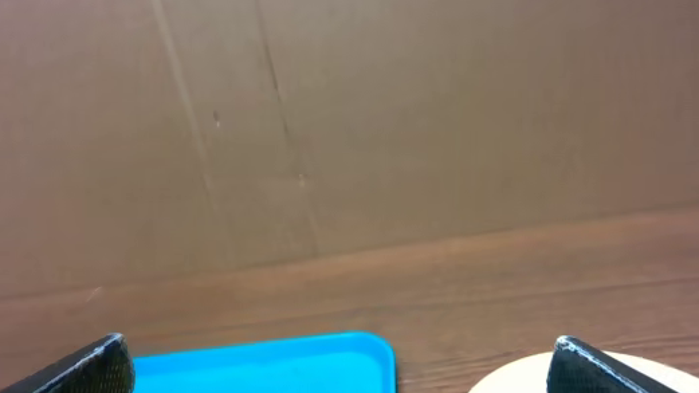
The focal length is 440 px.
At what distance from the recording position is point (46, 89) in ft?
2.130

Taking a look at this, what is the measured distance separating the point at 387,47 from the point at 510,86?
0.168 m

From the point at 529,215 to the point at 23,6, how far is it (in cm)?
78.6

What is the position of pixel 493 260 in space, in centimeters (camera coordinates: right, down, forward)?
(17.9, 8.1, 54.7)

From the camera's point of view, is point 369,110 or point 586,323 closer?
point 586,323

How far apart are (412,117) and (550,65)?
183 millimetres

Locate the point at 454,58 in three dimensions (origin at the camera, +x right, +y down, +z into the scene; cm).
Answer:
(13.5, -17.8, 56.7)

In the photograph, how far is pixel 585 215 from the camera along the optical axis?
608 mm

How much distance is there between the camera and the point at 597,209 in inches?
23.77

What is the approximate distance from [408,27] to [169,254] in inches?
20.07

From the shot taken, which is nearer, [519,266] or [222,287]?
[519,266]

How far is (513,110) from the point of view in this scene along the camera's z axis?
57.8 centimetres

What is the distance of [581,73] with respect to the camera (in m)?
0.553

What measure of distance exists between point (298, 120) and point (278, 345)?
312 mm

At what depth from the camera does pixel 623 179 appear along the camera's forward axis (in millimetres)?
587

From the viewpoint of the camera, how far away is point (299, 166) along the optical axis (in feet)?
2.094

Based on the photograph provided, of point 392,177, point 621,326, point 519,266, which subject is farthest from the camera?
point 392,177

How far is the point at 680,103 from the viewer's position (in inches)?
21.60

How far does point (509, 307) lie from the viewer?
451 mm

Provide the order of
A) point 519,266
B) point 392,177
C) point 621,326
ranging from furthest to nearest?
point 392,177 > point 519,266 > point 621,326

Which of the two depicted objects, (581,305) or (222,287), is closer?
(581,305)

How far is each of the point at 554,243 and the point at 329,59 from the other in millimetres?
377

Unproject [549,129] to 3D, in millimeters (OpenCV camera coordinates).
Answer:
(263, -88, 579)
